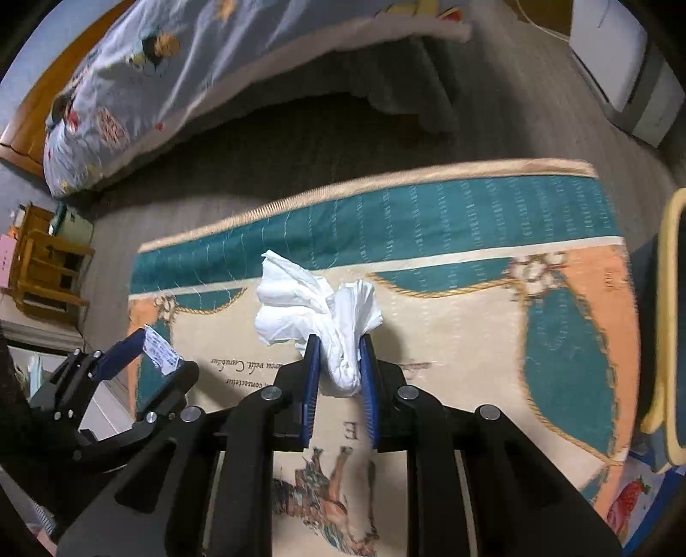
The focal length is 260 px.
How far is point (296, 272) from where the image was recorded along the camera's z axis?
5.40 inches

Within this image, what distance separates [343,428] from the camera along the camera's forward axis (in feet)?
0.507

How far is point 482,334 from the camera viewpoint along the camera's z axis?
0.456ft

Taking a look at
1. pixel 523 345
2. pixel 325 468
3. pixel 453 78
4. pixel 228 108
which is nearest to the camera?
pixel 523 345

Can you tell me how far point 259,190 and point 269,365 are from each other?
45.5 centimetres

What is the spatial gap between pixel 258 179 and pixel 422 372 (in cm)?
54.1

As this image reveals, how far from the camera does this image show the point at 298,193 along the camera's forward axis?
498mm

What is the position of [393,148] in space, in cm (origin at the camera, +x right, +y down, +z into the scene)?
(10.4, -25.4, 45.4)

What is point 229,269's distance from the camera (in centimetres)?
20.6

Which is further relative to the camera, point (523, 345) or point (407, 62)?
point (407, 62)

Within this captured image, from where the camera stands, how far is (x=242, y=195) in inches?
21.69

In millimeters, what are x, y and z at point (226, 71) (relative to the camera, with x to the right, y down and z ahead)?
(-154, -285, 249)

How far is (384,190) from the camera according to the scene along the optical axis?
0.175 metres

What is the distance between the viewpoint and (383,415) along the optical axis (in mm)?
70

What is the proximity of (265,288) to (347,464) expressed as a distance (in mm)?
129

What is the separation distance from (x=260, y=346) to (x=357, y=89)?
0.345 m

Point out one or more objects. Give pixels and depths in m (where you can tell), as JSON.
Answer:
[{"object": "crumpled white tissue", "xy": [317, 309], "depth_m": 0.127}, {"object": "small wooden shelf", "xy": [47, 265]}, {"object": "rug", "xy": [471, 206], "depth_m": 0.155}, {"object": "yellow-rimmed bin", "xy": [670, 321]}, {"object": "grey wood-plank floor", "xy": [505, 107], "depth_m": 0.398}]

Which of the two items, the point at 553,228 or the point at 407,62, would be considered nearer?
the point at 553,228
